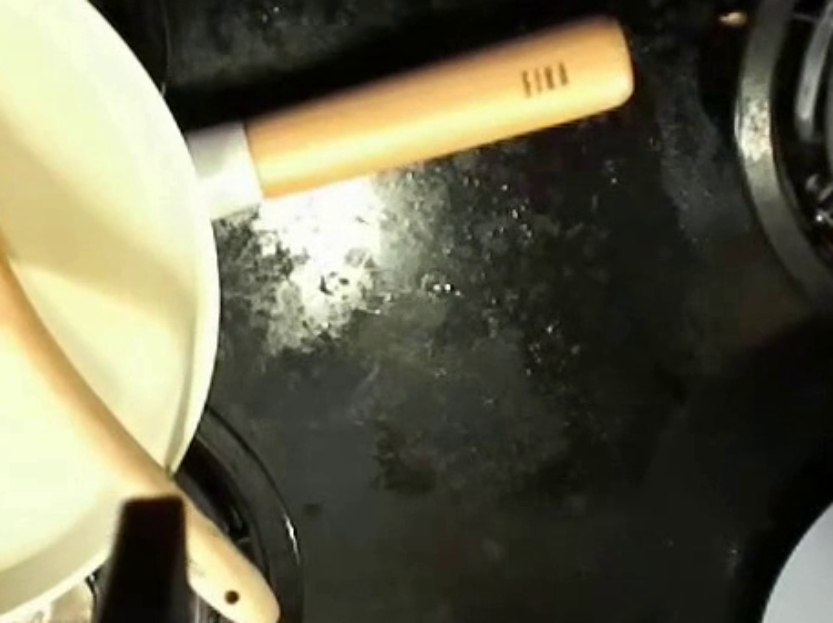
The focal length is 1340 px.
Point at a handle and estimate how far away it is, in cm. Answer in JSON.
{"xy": [531, 84], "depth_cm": 47.0}
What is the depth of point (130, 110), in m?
0.475
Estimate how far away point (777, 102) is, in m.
0.530
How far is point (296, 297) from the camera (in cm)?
55.5
